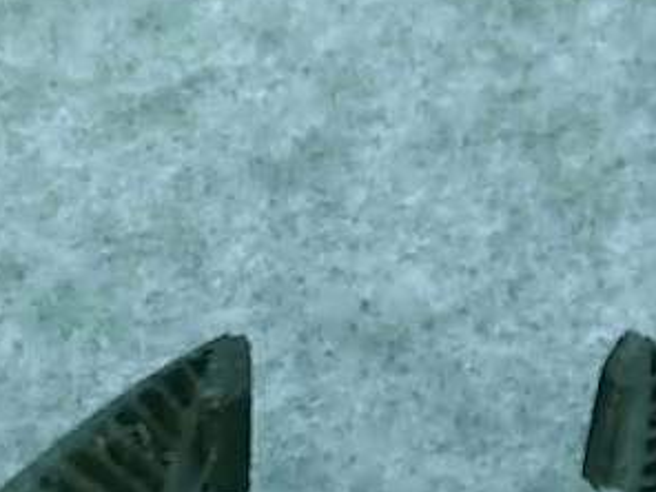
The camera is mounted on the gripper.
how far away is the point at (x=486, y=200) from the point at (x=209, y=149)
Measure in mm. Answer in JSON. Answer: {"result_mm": 40}
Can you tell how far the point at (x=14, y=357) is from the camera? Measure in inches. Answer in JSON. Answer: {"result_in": 6}
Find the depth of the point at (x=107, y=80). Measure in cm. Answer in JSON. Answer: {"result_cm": 14}
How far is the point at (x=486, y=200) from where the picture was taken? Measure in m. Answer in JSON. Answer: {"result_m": 0.14}
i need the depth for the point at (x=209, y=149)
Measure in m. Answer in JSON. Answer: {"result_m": 0.14}
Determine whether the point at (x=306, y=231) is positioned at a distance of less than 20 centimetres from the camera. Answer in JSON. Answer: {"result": true}
